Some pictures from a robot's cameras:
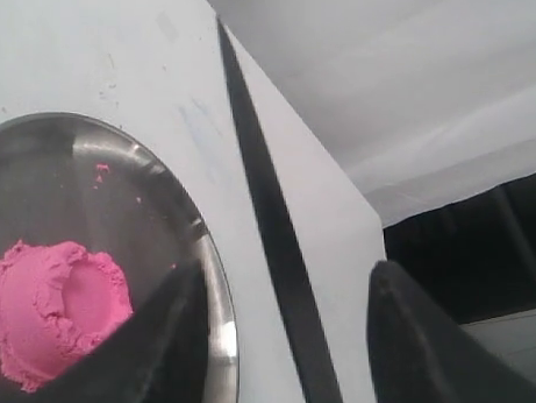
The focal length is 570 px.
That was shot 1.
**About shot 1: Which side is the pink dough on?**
left

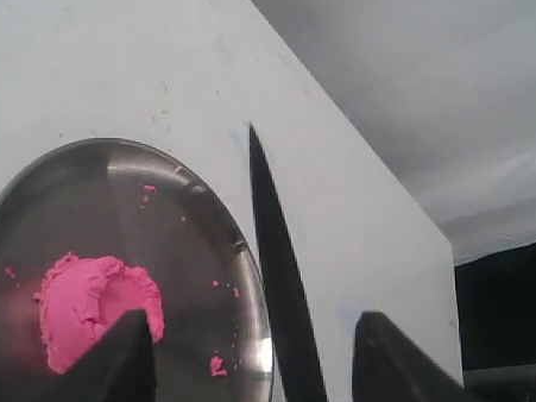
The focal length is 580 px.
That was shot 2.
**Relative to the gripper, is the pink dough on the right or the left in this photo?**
left

